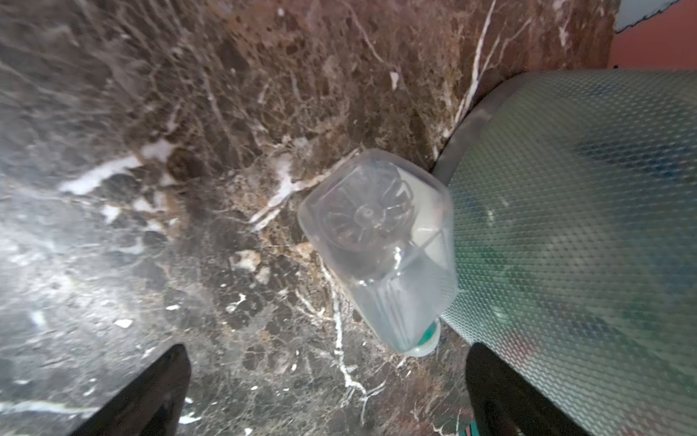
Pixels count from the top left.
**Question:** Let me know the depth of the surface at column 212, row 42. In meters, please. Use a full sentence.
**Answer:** In this image, the depth of the surface at column 212, row 42 is roughly 0.099 meters.

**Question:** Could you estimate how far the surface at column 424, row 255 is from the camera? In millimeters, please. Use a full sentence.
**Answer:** The surface at column 424, row 255 appears at a camera distance of 124 millimeters.

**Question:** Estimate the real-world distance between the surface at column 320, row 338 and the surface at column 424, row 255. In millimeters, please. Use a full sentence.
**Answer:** The 3D distance between the surface at column 320, row 338 and the surface at column 424, row 255 comes to 122 millimeters.

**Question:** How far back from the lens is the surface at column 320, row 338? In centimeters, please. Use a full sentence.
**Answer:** Relative to the camera, the surface at column 320, row 338 sits at a depth of 21.2 centimeters.

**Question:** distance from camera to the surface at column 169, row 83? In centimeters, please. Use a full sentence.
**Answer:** The range from the camera to the surface at column 169, row 83 is 9.6 centimeters.

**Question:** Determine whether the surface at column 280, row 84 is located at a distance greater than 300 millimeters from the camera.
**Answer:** nope

